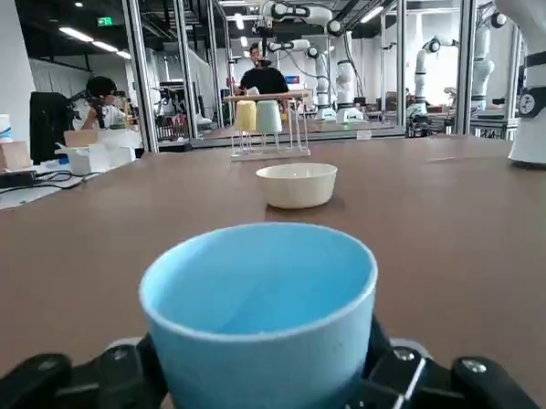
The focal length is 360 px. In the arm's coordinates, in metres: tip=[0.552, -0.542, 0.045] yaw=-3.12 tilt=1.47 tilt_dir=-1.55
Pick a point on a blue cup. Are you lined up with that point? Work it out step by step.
Blue cup: pixel (262, 315)
Where the gripper would land if it went straight down: (275, 311)
Gap right in the image: about -0.006 m
Gap up in the image: about -0.001 m
Image right, in the arm's axes = (cos(yaw), sin(yaw)) = (cos(-3.12), sin(-3.12)) = (-1.000, -0.022)
Image up, in the arm's axes = (-sin(yaw), cos(yaw)) = (0.022, -1.000)
Move = gap right * image right + gap up * image up = -0.006 * (-1.000, -0.022) + (-0.001) * (0.022, -1.000) = (0.006, 0.001) m
Goal = tip + move = (0.552, -0.542) + (0.006, 0.001) = (0.558, -0.541) m
Distance to move = sqrt(0.006^2 + 0.001^2) = 0.006 m
Lined up (within 0.02 m)? 0.006 < 0.02, so yes
